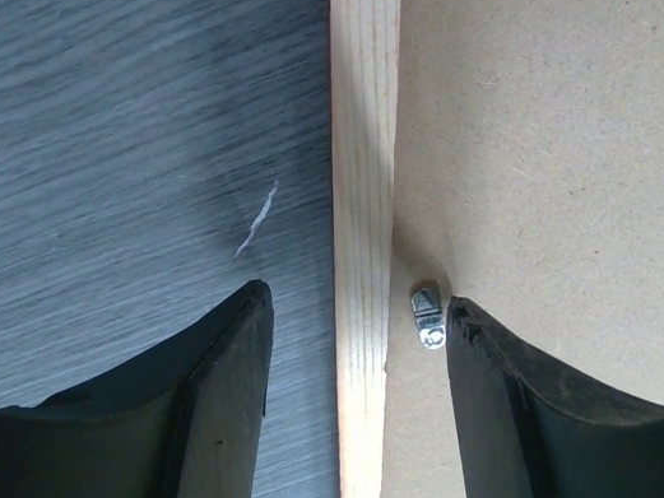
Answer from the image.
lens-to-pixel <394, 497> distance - 20.0 centimetres
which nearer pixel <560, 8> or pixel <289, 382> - pixel <560, 8>
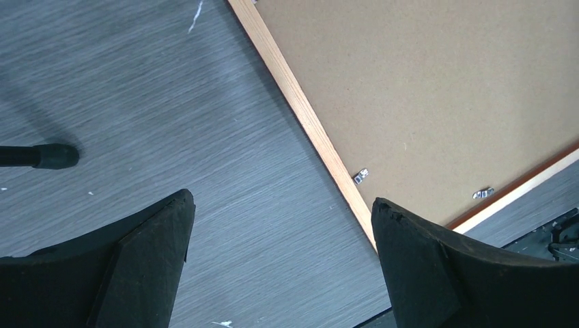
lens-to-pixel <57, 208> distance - 23.2 centimetres
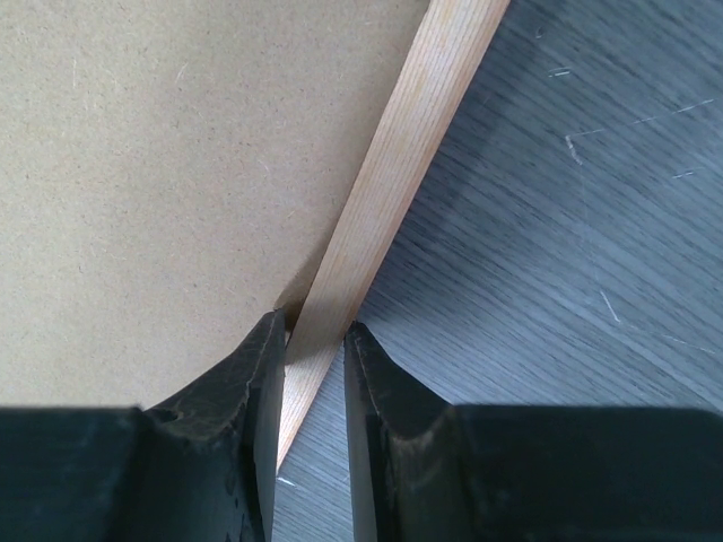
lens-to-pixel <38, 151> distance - 13.8 centimetres
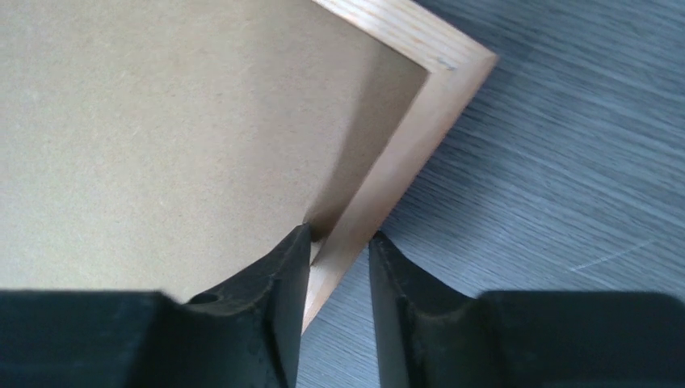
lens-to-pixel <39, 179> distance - 19.4 centimetres
